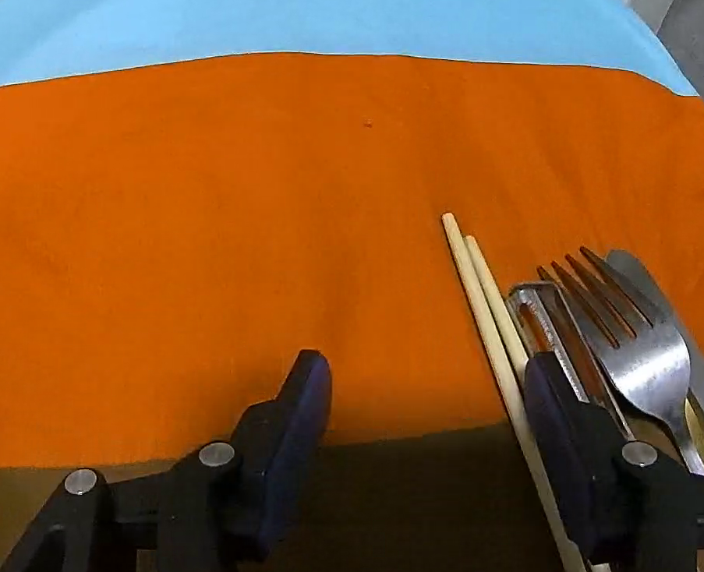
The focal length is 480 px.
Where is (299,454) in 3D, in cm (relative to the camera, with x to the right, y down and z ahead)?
(-1.1, 3.3, 9.1)

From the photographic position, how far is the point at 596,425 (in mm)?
79

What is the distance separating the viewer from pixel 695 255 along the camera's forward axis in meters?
0.157

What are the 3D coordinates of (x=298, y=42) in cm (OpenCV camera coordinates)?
(-2.6, -10.3, 18.8)

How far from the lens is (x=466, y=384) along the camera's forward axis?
0.406 ft

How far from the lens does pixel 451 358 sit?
127 millimetres

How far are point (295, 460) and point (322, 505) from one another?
0.027 meters

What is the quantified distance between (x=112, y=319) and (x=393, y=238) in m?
0.088

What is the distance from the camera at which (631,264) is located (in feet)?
0.480

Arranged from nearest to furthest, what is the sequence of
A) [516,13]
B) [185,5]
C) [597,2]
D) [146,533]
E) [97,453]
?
[146,533]
[97,453]
[185,5]
[516,13]
[597,2]

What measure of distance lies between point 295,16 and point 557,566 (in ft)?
0.763

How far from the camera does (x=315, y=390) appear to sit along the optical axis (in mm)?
107

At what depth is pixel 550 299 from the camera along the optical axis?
0.134 meters

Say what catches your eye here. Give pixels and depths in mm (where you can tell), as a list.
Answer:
- steel fork (638,344): 116 mm
- striped cloth (247,259): 138 mm
- steel wire-handled peeler (540,321)

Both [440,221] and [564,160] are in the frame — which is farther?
[564,160]

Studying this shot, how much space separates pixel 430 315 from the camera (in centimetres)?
13.4

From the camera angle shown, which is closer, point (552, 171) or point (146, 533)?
point (146, 533)

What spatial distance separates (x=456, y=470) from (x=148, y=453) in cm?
7.8
